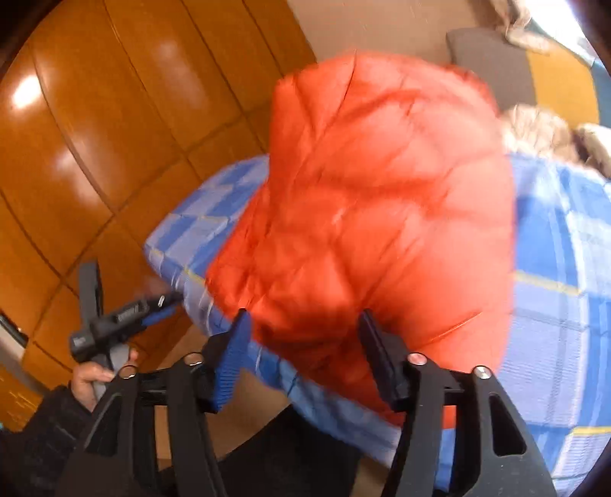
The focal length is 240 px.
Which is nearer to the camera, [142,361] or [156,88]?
[156,88]

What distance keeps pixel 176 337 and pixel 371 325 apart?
3.902 feet

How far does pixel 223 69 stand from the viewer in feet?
2.74

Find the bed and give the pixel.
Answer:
(564, 267)

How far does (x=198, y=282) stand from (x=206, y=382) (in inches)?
16.20

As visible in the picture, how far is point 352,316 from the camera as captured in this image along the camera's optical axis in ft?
0.44

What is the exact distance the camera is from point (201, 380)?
6.9cm

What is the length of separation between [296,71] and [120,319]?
5.032 feet

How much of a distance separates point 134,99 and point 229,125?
49.0 cm

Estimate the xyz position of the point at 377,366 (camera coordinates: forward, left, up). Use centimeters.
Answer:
(8.4, -2.8, -4.4)

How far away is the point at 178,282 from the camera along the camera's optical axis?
1.605 ft

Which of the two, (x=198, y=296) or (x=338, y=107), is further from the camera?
(x=198, y=296)

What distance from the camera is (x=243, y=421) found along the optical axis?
73.7cm

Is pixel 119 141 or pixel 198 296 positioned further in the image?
pixel 119 141

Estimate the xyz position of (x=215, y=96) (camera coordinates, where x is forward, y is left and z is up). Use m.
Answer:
(0.866, 0.429, 0.758)

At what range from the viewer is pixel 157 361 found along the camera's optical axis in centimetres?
93.7

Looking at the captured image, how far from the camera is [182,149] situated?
0.85 meters

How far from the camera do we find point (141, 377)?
64 millimetres
